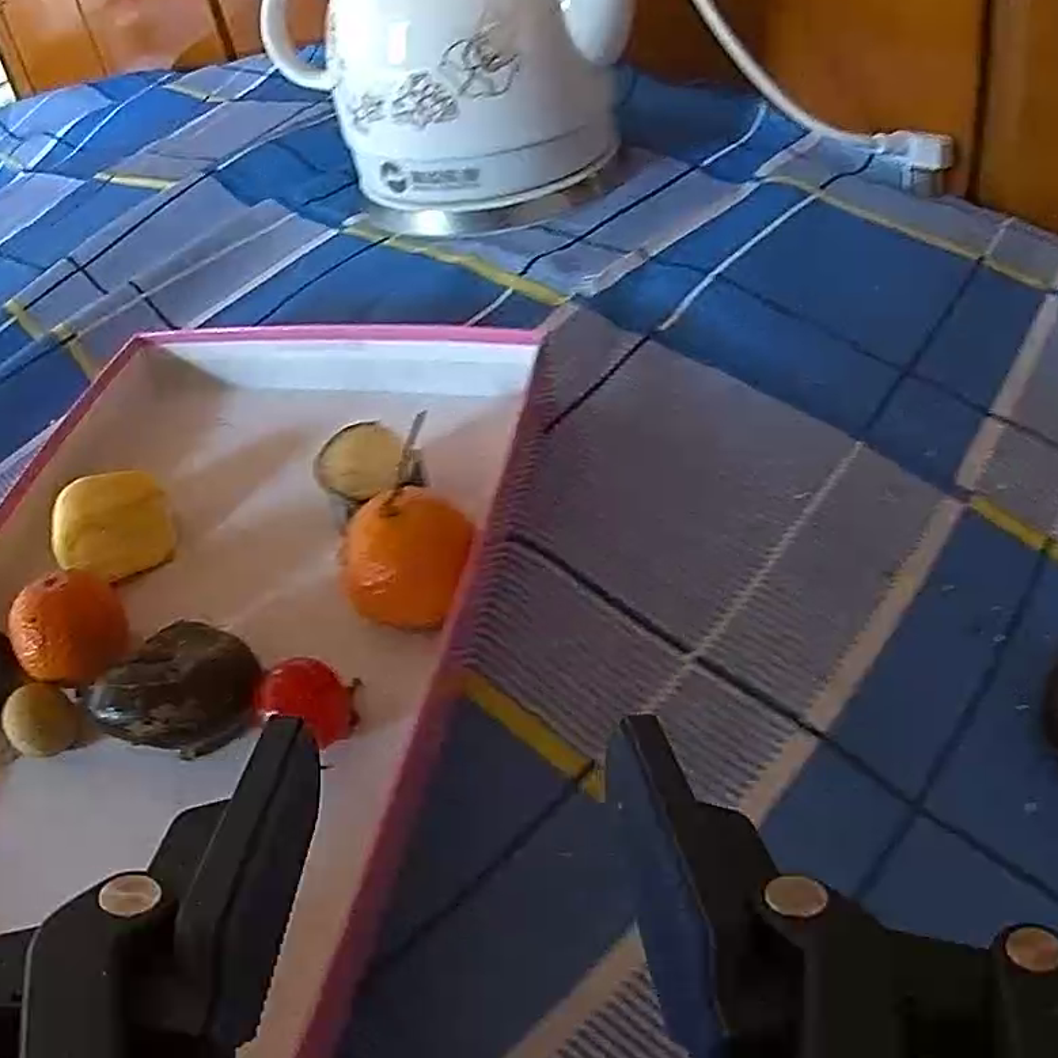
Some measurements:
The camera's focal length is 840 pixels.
Drawing a vertical line through the small yellow fruit @ 112,523, how many of the orange @ 406,548 and the small yellow fruit @ 112,523 lie strictly to its left in the picture: one or none?
A) one
B) none
Answer: B) none
If an outpainting tool extended the scene outward past the small yellow fruit @ 112,523, away from the orange @ 406,548, which border would grow, right or left?
A) right
B) left
Answer: B) left
